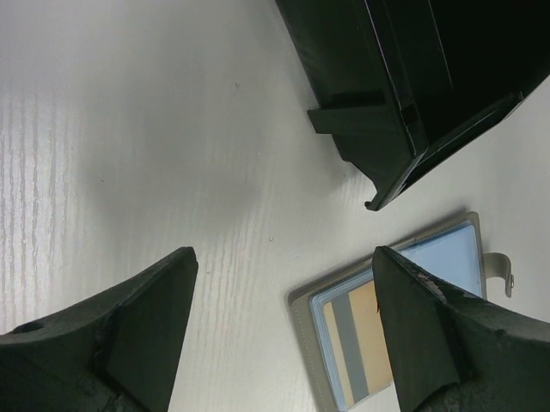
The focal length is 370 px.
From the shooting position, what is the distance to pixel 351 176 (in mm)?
231

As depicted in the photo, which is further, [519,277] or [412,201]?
[519,277]

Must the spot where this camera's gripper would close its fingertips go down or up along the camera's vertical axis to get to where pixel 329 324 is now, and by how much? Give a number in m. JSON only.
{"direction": "down", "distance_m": 0.055}

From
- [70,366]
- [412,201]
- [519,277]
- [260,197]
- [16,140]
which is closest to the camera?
[70,366]

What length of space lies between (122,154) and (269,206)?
0.267ft

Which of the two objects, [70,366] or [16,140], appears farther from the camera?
[16,140]

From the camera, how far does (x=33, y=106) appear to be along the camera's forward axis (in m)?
0.16

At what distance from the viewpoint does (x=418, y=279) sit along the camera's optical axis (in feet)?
0.33

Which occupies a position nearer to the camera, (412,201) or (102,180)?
(102,180)

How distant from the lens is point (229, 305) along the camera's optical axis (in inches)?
8.46

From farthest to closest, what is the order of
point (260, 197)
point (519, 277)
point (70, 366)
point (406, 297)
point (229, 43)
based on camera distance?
point (519, 277), point (260, 197), point (229, 43), point (406, 297), point (70, 366)

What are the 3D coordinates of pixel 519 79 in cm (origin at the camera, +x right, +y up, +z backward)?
(13.5, 7.0, -19.8)

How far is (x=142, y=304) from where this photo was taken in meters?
0.09

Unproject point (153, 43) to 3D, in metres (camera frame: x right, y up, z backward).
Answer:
(-0.057, 0.076, -0.175)

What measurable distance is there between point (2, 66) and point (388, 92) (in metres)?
0.16

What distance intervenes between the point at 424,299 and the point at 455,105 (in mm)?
187

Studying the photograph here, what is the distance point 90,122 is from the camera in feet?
0.56

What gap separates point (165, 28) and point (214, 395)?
0.20 meters

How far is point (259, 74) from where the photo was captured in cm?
19.6

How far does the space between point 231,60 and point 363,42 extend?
0.07 m

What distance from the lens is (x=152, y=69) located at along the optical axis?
0.18 meters

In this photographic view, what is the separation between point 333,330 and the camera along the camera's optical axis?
0.23 meters

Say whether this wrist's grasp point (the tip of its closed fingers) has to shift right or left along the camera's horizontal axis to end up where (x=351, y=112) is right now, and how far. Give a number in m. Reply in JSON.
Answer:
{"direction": "right", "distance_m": 0.033}

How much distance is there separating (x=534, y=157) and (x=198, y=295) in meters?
0.29

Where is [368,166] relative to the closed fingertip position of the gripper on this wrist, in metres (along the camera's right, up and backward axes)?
(0.047, 0.041, -0.051)

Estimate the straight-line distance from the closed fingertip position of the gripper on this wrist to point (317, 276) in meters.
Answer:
0.09

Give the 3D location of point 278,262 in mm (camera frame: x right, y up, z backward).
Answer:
(2, -34, -222)
